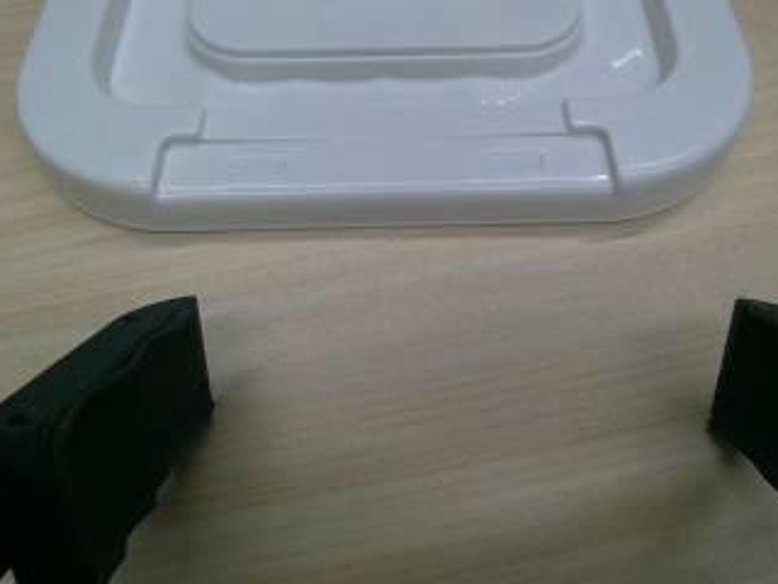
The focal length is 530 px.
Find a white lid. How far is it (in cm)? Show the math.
Pixel: (385, 110)
Opposite edges: (20, 115), (745, 115)
Span in the image = 745 - 20 = 725 px
Physical span: about 15.7 cm
Depth = focal length * physical span / span in the image = 530 * 15.7 / 725 = 11.5 cm
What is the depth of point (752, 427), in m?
0.08
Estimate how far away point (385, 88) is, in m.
0.13
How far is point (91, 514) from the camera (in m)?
0.06
